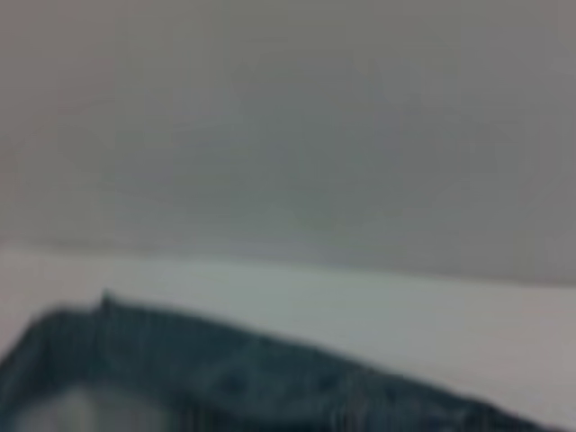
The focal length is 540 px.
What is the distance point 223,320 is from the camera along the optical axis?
0.446 m

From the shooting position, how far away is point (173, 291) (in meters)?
0.517

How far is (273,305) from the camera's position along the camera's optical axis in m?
0.445

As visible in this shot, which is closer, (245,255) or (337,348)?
(337,348)

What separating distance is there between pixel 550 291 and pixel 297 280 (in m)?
0.194

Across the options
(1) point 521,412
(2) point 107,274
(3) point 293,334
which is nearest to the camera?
(1) point 521,412

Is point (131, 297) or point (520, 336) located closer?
point (520, 336)

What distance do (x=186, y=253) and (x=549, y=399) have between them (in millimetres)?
376

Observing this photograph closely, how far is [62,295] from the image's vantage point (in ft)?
1.930

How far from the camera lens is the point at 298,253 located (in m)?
0.488

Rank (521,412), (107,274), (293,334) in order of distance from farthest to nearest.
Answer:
(107,274) > (293,334) > (521,412)

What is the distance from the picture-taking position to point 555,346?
1.054 ft

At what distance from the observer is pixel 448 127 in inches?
13.08

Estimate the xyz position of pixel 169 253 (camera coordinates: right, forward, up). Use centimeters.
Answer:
(-13.3, 58.3, -3.9)

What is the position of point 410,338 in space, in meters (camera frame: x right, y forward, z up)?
(0.078, 0.365, -0.081)

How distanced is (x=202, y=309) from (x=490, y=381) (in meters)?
0.249

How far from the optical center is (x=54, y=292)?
0.600 m

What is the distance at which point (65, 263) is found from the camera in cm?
65.0

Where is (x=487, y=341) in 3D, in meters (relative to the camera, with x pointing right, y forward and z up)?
(0.120, 0.341, -0.077)

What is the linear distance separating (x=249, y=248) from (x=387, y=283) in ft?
0.510

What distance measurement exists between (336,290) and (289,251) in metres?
0.076

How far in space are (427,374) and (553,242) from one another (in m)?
0.118

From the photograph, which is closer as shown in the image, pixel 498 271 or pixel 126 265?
pixel 498 271
